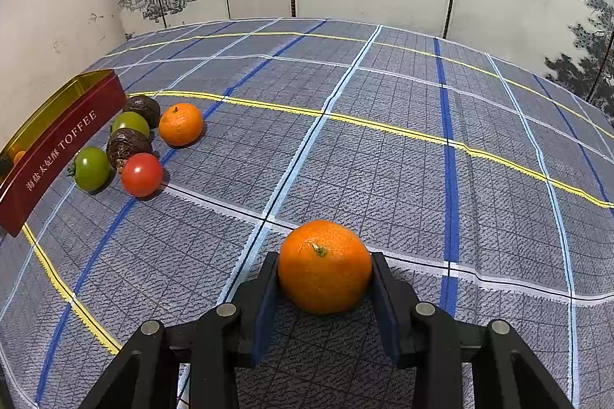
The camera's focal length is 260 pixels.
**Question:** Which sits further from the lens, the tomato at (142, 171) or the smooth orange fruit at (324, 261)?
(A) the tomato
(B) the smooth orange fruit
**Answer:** A

